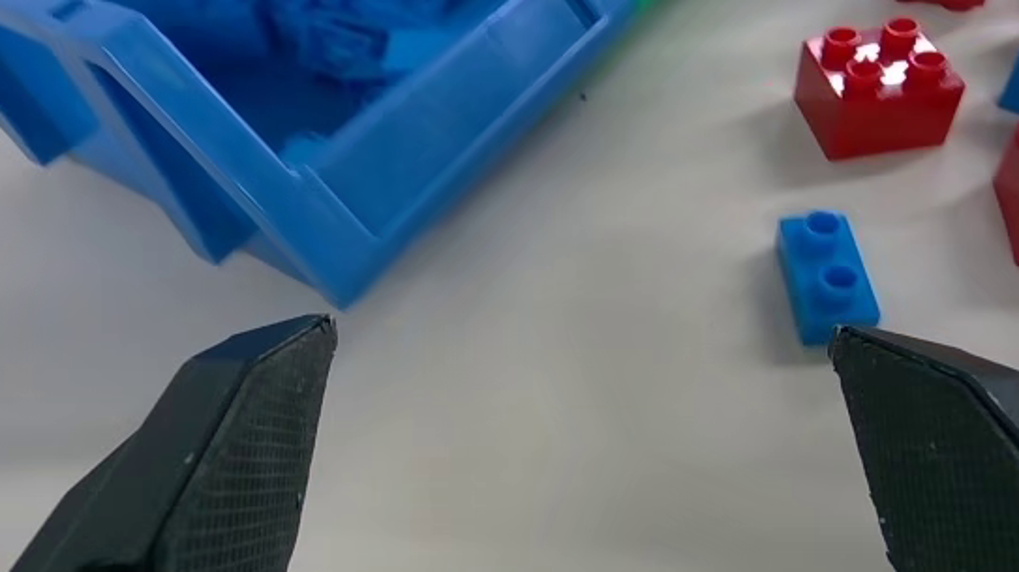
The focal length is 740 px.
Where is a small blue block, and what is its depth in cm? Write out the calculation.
Position in the image: (830, 295)
Edges: (787, 285), (863, 265)
Size in pixels = sqrt((863 - 787)^2 + (285 - 265)^2) = 79 px
Real size ≈ 1.6 cm
Distance = focal length * real size / size in pixels = 740 * 1.6 / 79 = 15.0 cm
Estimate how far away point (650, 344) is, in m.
0.165
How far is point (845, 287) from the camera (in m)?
0.161
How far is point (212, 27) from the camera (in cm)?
26.1
